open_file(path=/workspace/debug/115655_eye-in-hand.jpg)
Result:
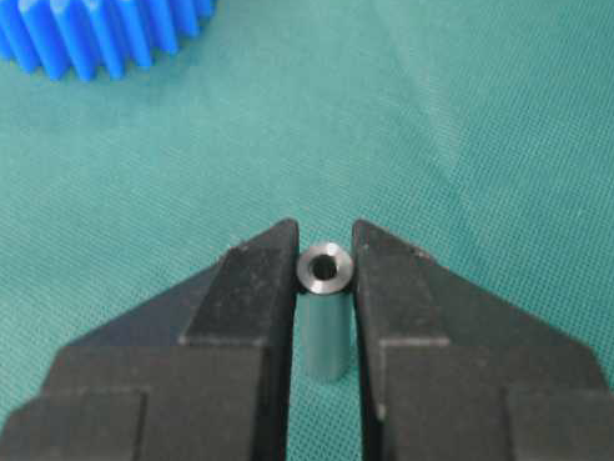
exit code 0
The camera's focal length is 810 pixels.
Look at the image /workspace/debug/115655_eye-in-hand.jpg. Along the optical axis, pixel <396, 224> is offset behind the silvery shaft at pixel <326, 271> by 7.3 cm.
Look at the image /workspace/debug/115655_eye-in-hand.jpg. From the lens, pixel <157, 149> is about 23.6 cm away.
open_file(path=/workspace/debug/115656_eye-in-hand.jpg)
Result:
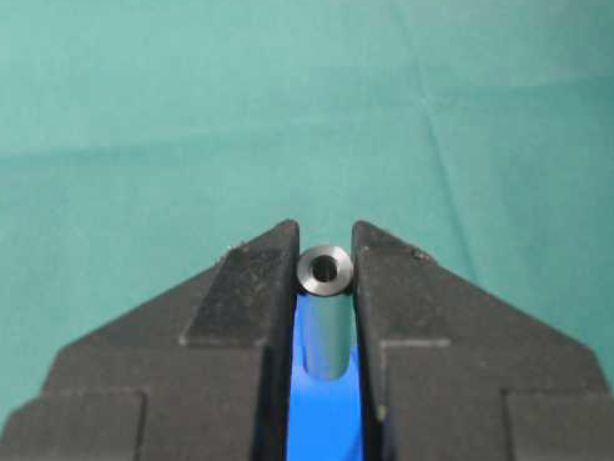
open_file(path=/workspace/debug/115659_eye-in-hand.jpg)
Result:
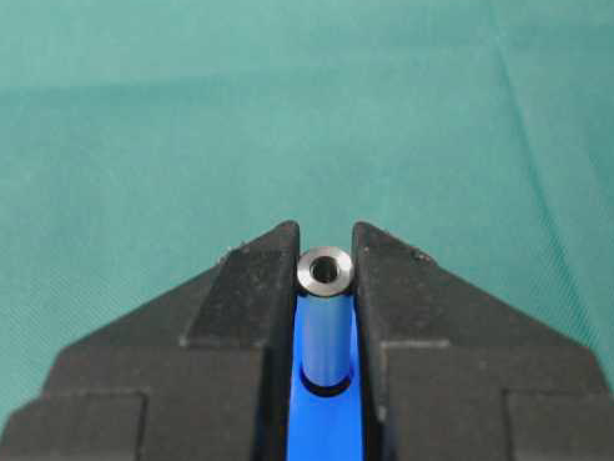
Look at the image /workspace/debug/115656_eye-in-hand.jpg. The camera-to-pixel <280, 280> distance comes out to 12.0 cm.
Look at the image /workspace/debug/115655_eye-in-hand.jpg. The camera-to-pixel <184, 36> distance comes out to 25.8 cm.
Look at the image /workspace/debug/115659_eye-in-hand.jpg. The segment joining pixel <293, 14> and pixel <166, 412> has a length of 26.7 cm.
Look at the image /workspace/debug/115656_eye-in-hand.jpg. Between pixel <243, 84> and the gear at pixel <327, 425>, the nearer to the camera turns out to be the gear at pixel <327, 425>.
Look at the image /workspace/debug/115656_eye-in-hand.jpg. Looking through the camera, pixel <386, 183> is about 33.2 cm away.
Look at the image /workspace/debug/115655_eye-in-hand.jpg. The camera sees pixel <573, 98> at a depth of 24.3 cm.
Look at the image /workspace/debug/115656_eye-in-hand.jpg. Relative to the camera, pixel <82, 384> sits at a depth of 8.6 cm.
